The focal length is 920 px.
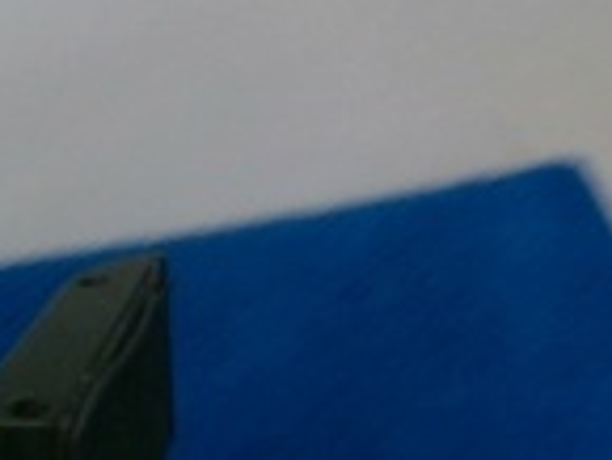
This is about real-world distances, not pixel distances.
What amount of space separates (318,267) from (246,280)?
1.4 cm

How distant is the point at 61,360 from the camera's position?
79 mm

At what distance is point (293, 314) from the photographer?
0.175 metres

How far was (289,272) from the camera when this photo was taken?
0.591ft

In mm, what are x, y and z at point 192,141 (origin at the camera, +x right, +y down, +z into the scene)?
(-24, -19, 197)

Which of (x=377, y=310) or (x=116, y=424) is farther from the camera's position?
(x=377, y=310)

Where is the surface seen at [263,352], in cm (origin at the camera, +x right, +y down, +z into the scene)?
(-0.8, 2.3, 17.1)

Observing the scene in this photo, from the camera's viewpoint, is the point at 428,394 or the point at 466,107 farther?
the point at 466,107

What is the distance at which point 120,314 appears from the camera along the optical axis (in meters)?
0.089

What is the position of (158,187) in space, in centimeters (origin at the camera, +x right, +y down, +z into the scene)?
(-3.0, -0.9, 19.1)

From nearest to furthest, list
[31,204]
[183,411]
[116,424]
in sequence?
1. [116,424]
2. [183,411]
3. [31,204]

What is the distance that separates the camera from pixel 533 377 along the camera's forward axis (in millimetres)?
169

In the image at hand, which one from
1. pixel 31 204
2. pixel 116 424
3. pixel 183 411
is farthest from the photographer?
pixel 31 204

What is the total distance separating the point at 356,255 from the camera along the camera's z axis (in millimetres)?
182

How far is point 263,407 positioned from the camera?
0.165m

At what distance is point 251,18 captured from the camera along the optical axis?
0.216 meters

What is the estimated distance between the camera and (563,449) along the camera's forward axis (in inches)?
6.39

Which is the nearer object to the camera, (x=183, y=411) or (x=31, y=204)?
(x=183, y=411)

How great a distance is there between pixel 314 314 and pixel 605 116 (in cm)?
8.4

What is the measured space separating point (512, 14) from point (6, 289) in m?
0.132

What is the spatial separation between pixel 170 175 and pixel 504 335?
0.076 m

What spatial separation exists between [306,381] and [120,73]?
0.276 ft

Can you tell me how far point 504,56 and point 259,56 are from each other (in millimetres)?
57
